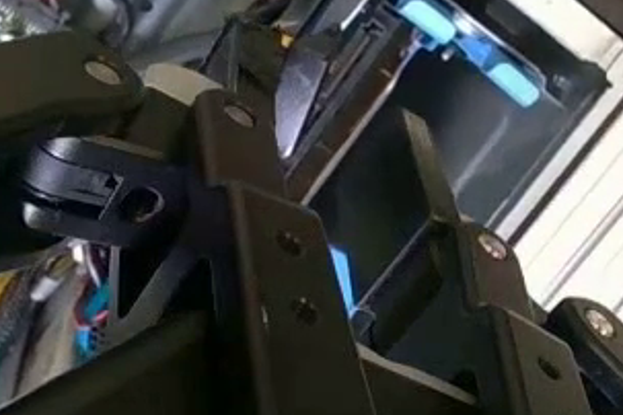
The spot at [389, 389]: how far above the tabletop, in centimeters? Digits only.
28.6
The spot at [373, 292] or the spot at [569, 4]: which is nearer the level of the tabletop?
spot at [569, 4]
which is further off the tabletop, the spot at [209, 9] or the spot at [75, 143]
spot at [75, 143]
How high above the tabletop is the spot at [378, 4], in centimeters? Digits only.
14.3
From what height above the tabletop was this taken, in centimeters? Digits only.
35.7
